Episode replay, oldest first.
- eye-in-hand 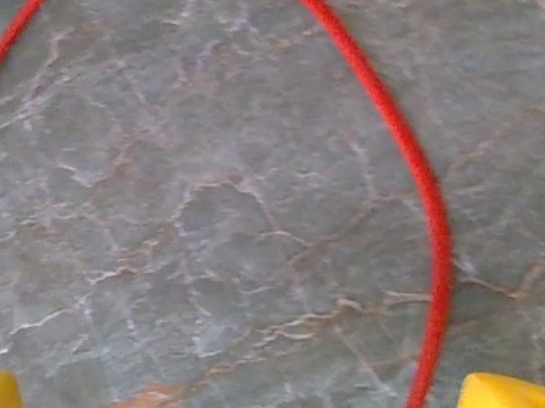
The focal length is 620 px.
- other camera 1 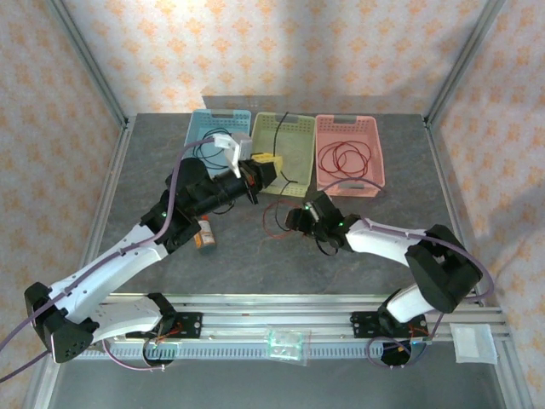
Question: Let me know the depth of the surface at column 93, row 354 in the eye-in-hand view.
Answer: The depth is 160 mm.

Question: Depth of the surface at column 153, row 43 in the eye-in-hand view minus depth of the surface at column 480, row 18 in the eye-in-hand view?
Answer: Looks like 33 mm.

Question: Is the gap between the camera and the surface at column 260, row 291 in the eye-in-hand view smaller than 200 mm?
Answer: yes

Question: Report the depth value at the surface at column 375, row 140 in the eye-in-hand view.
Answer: The camera is 126 mm from the surface at column 375, row 140 in the eye-in-hand view.

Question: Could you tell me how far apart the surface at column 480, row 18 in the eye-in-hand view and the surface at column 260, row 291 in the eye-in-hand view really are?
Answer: Best guess: 72 mm.

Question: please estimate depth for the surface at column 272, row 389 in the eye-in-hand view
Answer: About 138 mm from the camera.

